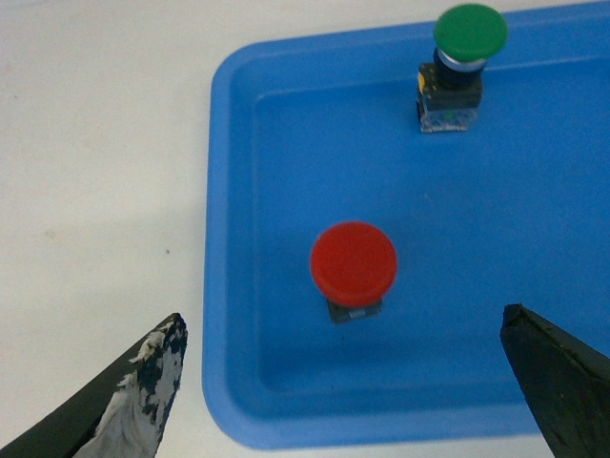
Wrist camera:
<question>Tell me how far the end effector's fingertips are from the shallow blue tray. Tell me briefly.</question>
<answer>From the fingertips, the distance to the shallow blue tray comes to 15.9 cm.</answer>
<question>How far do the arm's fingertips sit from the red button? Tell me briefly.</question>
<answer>Distance from the claw tips to the red button is estimated at 6.9 cm.</answer>
